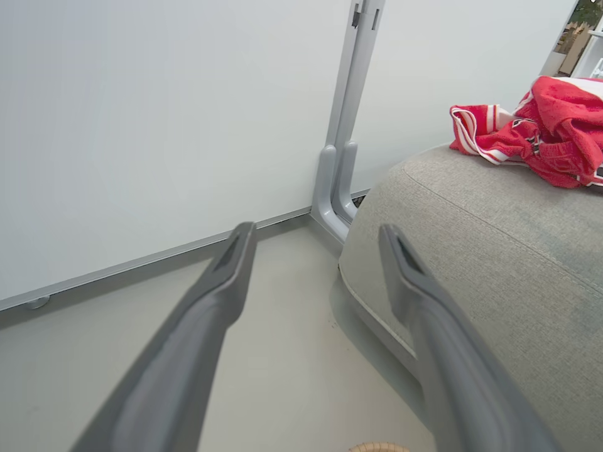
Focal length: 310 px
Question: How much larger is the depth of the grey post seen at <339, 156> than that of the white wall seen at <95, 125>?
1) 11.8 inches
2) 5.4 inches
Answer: 1

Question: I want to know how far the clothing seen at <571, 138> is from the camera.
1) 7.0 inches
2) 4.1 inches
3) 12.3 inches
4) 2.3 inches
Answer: 3

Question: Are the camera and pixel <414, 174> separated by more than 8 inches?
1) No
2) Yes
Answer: 2

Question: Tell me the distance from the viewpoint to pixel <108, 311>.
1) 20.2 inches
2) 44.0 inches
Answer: 1

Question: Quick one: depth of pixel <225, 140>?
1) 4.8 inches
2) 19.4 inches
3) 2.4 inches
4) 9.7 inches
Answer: 2

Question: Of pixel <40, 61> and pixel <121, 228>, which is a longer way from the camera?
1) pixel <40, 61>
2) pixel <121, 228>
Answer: 2

